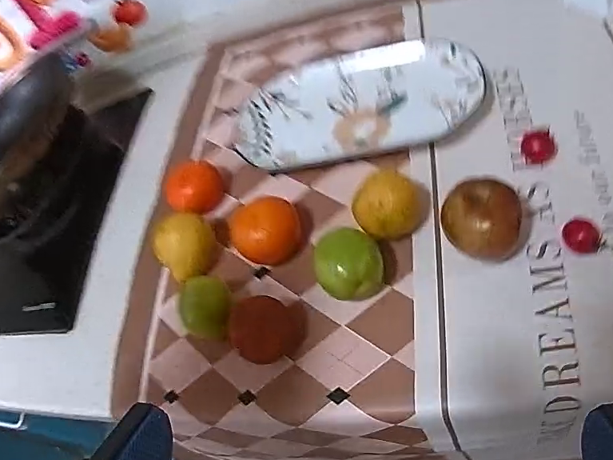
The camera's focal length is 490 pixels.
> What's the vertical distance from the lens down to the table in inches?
It's 13.8 inches up.
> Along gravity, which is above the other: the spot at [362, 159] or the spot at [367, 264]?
It's the spot at [367, 264].
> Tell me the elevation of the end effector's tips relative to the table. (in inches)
The tips are 8.8 inches up.
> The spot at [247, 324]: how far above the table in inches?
It's 1.7 inches up.
